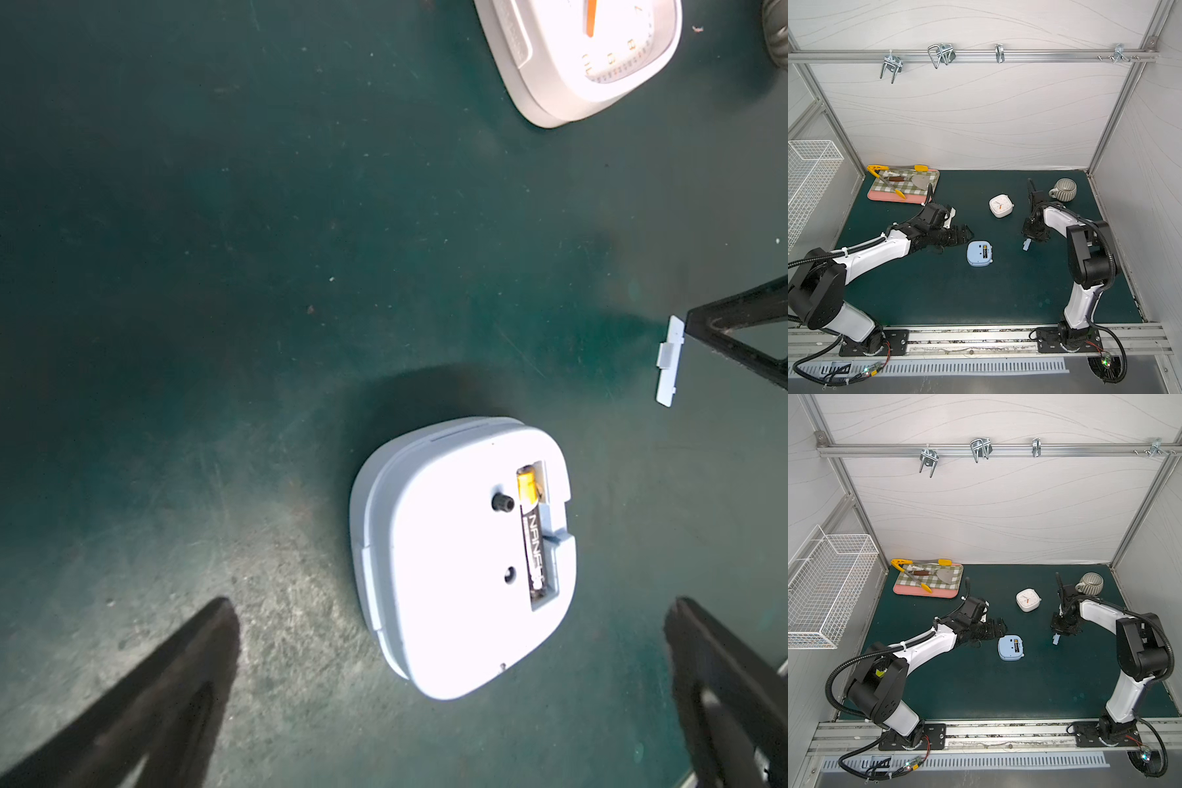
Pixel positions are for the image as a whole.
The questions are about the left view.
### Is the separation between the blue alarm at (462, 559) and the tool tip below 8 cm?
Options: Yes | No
Yes

